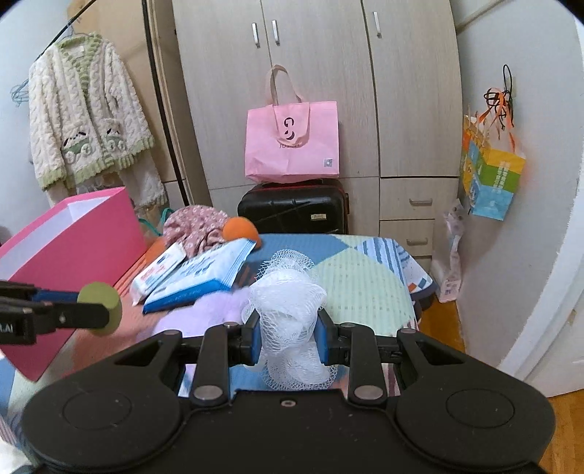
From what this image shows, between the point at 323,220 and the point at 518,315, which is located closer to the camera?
the point at 518,315

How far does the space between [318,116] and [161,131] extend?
2.513ft

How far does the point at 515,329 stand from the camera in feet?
1.661

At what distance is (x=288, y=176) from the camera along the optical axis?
87.2 cm

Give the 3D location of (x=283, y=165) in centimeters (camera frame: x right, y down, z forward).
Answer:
(-1.5, -28.5, 85.5)

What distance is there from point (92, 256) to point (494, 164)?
792mm

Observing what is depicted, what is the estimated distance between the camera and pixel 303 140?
82.5cm

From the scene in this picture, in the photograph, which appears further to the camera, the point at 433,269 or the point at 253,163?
the point at 433,269

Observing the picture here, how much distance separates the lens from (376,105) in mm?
825

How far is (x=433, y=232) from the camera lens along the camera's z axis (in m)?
1.052

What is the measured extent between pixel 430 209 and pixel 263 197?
679 millimetres

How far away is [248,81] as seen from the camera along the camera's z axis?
2.752 ft

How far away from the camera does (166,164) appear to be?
1.188m

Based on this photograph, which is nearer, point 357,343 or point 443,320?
point 357,343

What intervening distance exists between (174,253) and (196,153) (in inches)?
43.66

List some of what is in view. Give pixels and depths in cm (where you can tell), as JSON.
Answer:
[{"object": "pink tote bag", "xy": [292, 142], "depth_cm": 83.5}, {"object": "colourful bag", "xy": [491, 179], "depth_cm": 50.5}, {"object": "black suitcase", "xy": [296, 210], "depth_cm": 84.8}, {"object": "cardigan", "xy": [80, 117], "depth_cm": 71.7}, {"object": "white mesh bath puff", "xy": [288, 321]}, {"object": "wardrobe", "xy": [321, 73], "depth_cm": 79.1}]

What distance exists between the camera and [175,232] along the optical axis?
33.5 cm

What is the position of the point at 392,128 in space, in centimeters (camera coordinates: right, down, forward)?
(37.9, -45.1, 86.2)
